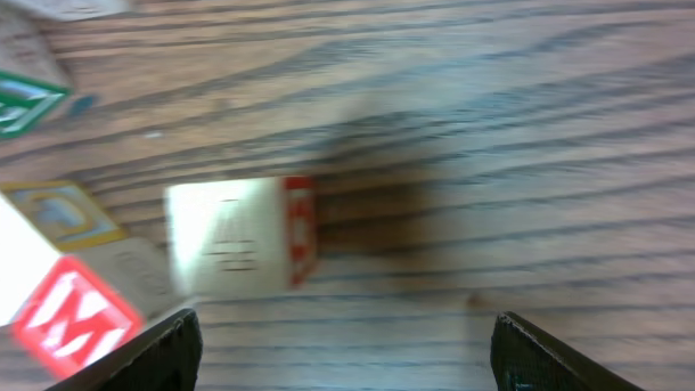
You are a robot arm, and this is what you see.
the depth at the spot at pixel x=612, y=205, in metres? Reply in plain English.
The spot at pixel x=612, y=205 has a depth from the camera of 0.108 metres.
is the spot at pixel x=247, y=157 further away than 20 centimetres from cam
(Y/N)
N
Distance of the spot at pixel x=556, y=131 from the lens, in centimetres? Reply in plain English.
The camera sees the spot at pixel x=556, y=131 at a depth of 10.9 centimetres.
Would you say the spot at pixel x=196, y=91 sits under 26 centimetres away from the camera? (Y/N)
Y
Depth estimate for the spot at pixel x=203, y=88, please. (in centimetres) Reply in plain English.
The estimated depth of the spot at pixel x=203, y=88 from the camera is 12.2 centimetres.
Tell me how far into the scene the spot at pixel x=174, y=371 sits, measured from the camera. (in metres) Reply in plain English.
The spot at pixel x=174, y=371 lies at roughly 0.081 metres from the camera.
